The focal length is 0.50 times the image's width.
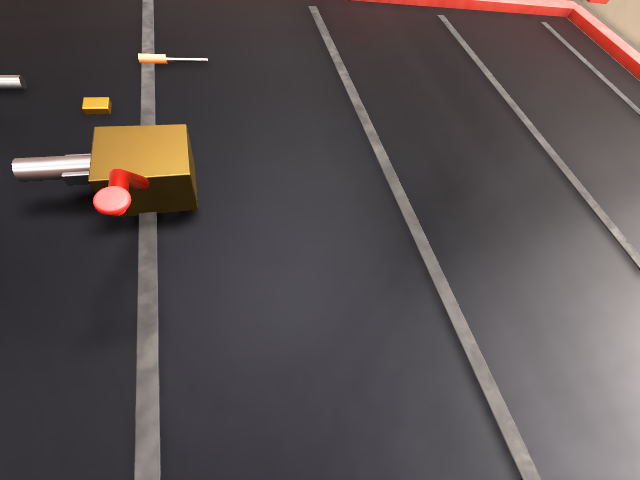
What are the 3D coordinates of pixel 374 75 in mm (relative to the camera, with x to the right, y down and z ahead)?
(130, -391, 789)

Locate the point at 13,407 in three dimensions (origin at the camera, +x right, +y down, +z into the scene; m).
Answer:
(-0.318, 0.174, 0.344)

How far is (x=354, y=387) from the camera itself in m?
0.41

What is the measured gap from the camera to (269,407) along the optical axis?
384mm

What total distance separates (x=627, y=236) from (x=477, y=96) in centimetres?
44.1

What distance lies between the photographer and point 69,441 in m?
0.34

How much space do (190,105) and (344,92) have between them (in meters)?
0.33

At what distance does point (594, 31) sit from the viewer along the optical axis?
112.8cm

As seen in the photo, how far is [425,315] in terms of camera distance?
0.48 m

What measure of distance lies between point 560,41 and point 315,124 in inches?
38.57

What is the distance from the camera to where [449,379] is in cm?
43.7

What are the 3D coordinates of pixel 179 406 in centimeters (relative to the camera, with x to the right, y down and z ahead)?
(-15.7, 18.6, 37.0)

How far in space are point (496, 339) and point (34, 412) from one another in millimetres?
570

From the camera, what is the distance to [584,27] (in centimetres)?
115.5

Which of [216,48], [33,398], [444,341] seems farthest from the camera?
[216,48]

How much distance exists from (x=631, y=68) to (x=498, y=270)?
1.03m

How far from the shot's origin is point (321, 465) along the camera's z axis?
36.3cm

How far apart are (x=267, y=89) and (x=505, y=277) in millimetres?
578

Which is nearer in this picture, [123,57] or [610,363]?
[610,363]

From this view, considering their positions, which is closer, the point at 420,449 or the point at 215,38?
the point at 420,449

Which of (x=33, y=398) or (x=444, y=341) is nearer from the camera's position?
(x=33, y=398)

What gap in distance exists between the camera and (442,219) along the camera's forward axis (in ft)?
1.92

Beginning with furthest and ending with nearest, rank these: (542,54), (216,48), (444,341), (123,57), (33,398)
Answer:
(542,54)
(216,48)
(123,57)
(444,341)
(33,398)
